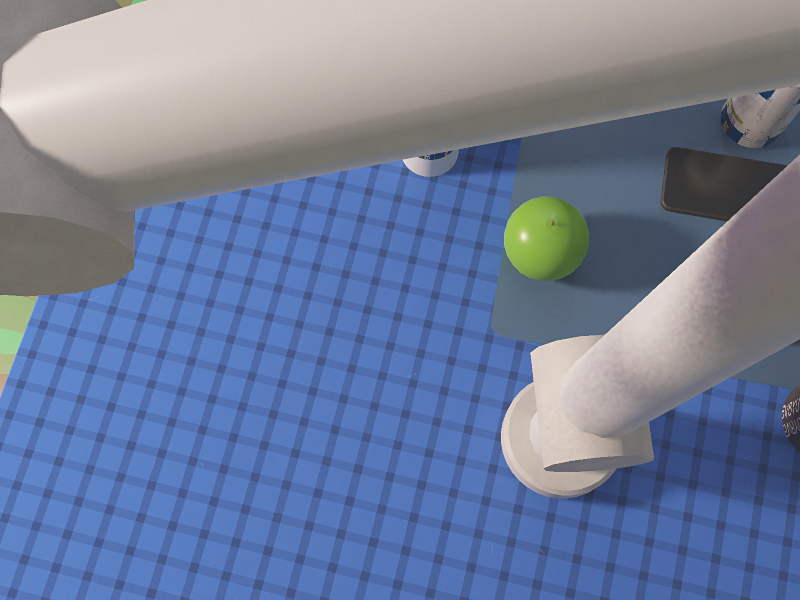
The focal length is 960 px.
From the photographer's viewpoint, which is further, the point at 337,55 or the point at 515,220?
the point at 515,220

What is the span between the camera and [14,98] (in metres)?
0.302

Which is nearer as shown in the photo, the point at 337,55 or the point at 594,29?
the point at 594,29

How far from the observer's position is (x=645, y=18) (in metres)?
0.223

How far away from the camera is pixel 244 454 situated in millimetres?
907

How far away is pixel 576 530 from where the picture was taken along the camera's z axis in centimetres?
88.4

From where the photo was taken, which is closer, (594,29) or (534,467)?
(594,29)

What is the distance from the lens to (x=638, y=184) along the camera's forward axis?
0.985 meters

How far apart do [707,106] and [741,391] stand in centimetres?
30.5

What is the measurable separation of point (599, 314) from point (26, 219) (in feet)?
2.348

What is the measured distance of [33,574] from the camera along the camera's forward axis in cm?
87.6

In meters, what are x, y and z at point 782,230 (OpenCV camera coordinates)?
(0.152, -0.028, 0.382)

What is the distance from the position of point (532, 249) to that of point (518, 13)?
2.194 ft

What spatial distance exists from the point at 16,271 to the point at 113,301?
625 millimetres

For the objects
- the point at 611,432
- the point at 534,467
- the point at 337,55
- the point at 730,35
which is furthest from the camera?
the point at 534,467

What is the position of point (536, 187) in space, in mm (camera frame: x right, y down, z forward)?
(140, -115, 985)

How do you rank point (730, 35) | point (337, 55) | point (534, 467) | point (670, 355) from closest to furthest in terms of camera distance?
point (730, 35) → point (337, 55) → point (670, 355) → point (534, 467)

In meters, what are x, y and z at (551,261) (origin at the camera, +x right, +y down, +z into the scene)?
(0.141, -0.036, 0.895)

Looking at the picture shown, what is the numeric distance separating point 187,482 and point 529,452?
1.047 feet

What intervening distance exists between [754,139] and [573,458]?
45.1cm

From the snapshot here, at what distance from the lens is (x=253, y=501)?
89.4cm

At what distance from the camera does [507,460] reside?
35.00 inches

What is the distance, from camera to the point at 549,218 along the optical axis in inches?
35.21
